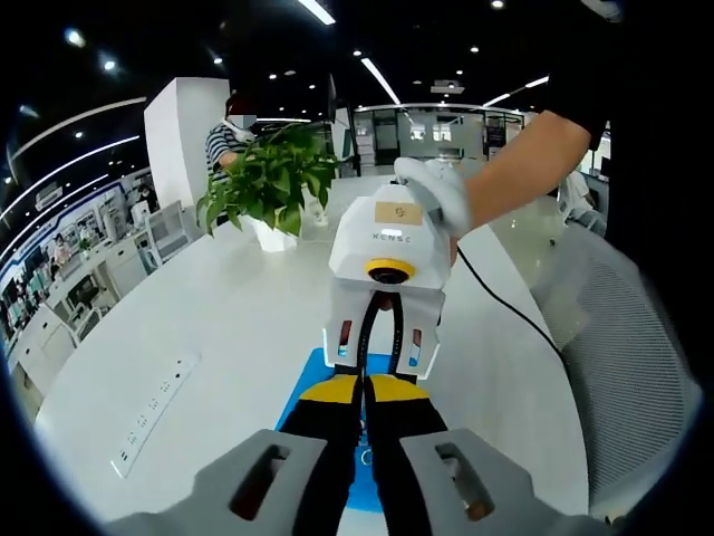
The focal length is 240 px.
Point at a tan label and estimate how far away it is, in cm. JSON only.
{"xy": [398, 212], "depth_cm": 12.0}
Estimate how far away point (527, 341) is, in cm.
28.0
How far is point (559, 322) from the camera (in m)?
0.298
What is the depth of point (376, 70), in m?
3.367
